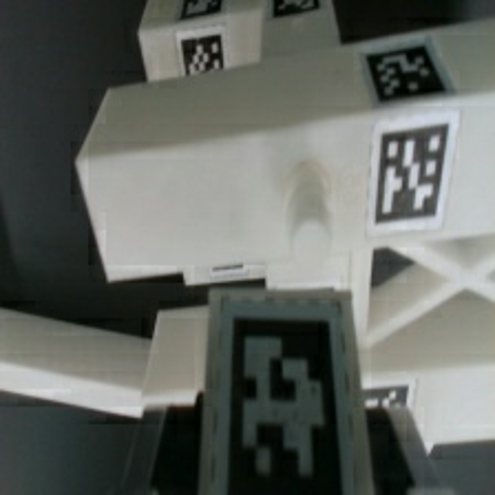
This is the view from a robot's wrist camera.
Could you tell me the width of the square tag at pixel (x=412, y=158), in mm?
About 24 millimetres.
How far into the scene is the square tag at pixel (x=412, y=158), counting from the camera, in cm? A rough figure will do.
Around 11 centimetres.
